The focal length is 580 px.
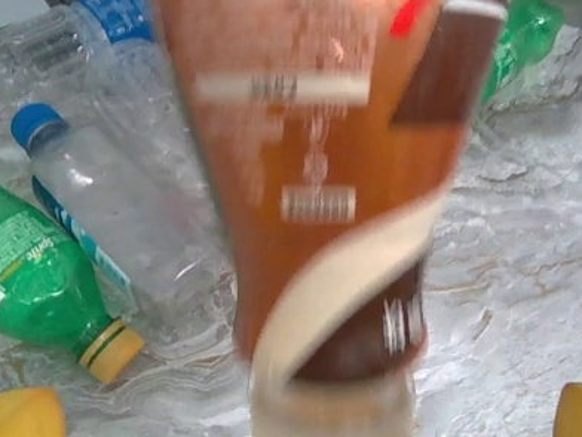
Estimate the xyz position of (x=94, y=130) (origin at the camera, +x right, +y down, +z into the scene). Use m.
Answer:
(-0.119, -0.053, 0.351)

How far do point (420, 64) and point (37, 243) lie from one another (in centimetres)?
26.5

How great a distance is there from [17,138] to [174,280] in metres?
0.148

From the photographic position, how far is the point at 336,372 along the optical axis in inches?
3.91

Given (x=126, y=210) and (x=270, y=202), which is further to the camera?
(x=126, y=210)

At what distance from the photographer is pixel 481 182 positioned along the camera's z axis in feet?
1.367

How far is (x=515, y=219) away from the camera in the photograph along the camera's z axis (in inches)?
15.88

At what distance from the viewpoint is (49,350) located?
32.6 cm

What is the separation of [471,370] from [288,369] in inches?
10.77

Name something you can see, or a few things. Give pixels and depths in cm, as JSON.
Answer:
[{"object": "green bottle", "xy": [3, 250], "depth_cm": 29.0}, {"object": "brown bottle", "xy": [321, 138], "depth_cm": 8.2}]

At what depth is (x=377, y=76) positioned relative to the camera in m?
0.078

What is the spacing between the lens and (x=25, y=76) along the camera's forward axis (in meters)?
0.360

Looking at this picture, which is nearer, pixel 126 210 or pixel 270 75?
pixel 270 75

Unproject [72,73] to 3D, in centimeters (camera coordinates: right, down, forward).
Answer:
(-14.1, -9.3, 37.2)

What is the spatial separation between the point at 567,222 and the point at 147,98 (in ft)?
0.974

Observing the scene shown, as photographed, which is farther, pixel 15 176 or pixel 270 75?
pixel 15 176

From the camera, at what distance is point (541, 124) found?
1.483 feet

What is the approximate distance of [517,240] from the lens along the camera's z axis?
0.395m
